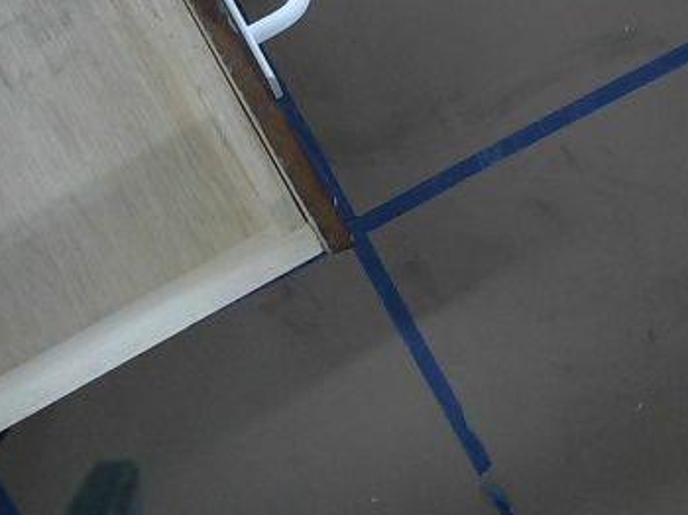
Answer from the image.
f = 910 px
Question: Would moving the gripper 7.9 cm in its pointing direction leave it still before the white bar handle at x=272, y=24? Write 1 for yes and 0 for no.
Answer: 1

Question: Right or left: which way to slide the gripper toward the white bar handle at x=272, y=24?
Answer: Left

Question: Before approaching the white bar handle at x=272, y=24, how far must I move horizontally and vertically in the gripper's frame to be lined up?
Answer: Left 3.8 cm and up 8.3 cm

